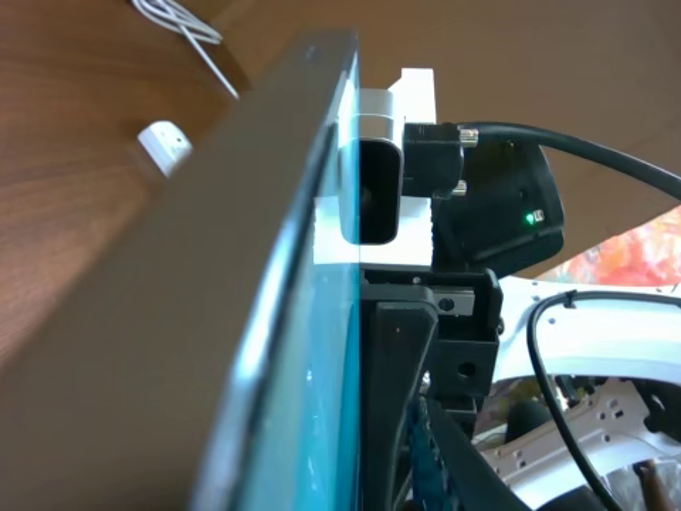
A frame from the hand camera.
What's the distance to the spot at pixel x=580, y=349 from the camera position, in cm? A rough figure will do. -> 27 centimeters
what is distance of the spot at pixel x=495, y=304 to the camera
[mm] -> 163 millimeters
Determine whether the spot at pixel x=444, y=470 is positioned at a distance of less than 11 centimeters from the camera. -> yes
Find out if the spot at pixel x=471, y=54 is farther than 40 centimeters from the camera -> yes
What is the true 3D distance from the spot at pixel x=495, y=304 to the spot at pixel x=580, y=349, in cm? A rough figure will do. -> 15 centimeters
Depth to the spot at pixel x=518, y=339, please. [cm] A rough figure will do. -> 27 centimeters
